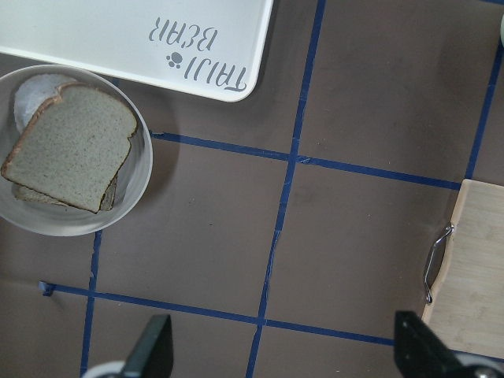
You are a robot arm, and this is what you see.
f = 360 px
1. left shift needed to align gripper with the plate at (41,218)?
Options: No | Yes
Yes
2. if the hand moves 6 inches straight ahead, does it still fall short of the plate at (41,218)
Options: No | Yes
Yes
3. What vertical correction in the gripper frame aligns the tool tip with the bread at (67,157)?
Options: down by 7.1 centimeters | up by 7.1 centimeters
up by 7.1 centimeters
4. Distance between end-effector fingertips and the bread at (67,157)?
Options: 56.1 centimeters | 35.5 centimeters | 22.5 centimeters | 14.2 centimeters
35.5 centimeters
